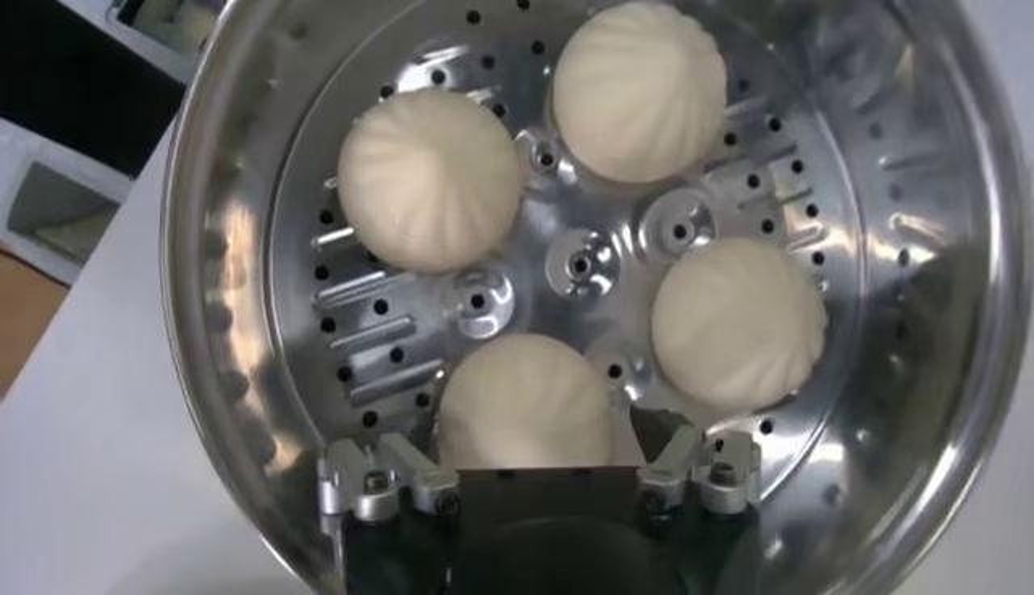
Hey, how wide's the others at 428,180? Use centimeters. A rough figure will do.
7 cm
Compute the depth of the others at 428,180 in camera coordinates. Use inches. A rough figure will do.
8 in
